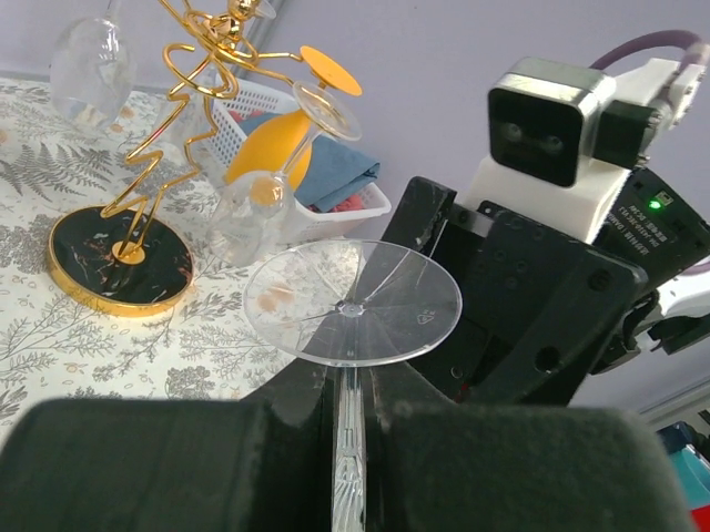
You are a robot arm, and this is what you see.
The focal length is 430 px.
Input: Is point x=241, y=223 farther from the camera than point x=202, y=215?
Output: No
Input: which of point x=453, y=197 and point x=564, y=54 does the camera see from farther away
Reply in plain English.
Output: Of point x=453, y=197 and point x=564, y=54, the camera is farther from point x=564, y=54.
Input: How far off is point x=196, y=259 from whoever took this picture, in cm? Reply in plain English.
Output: From the look of it, point x=196, y=259 is 58.5 cm from the camera.
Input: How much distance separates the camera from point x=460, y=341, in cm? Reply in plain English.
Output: The z-distance from the camera to point x=460, y=341 is 18.8 cm.
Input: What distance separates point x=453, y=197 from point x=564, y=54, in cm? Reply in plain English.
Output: The real-world distance between point x=453, y=197 and point x=564, y=54 is approximately 61.0 cm.
